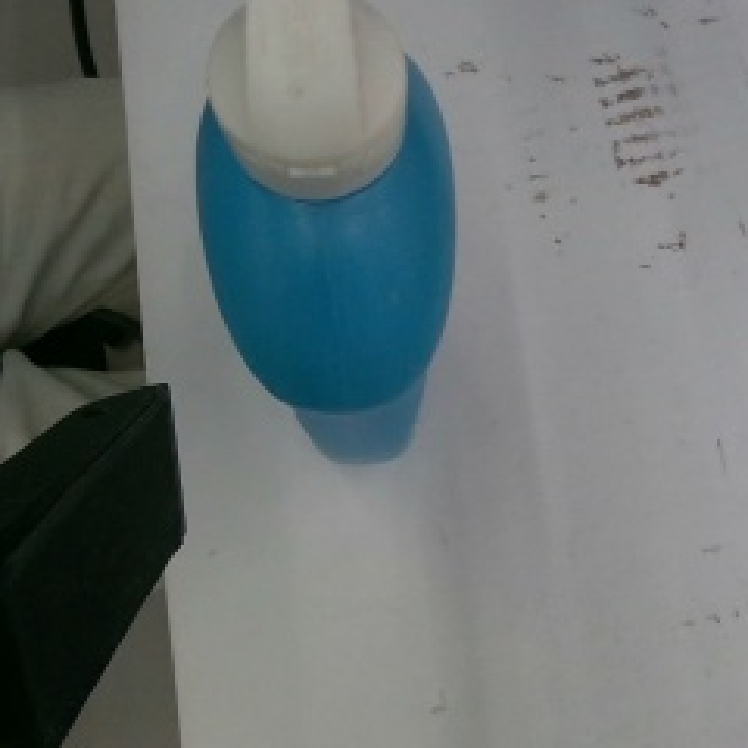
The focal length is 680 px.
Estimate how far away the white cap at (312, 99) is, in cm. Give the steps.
Physical size ≈ 3.0 cm
Endpoints: (213, 99), (403, 99)
Size in pixels = 403 - 213 = 190 px
Depth = focal length · physical size / size in pixels = 680 · 3.0 / 190 = 10.7 cm
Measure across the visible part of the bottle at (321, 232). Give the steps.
Physical size ≈ 4.9 cm
Endpoints: (204, 232), (453, 232)
Size in pixels = 453 - 204 = 249 px
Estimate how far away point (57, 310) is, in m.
0.49
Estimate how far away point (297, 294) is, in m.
0.13
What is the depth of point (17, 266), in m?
0.45
